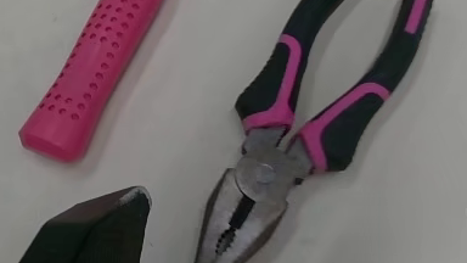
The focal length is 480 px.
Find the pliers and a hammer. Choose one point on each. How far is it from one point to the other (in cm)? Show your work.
Pliers: at (247, 202), depth ≈ 17.1 cm
Hammer: at (58, 129), depth ≈ 17.2 cm
Offset in the image plane ≈ 7.3 cm
Depth offset = 17.2 - 17.1 = 0.1 cm
Straight-line distance = sqrt(offset in the image plane^2 + depth offset^2) = sqrt(7.3^2 + 0.1^2) = 7.3 cm
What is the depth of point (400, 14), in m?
0.204
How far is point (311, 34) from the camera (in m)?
0.195
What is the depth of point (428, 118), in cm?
20.1
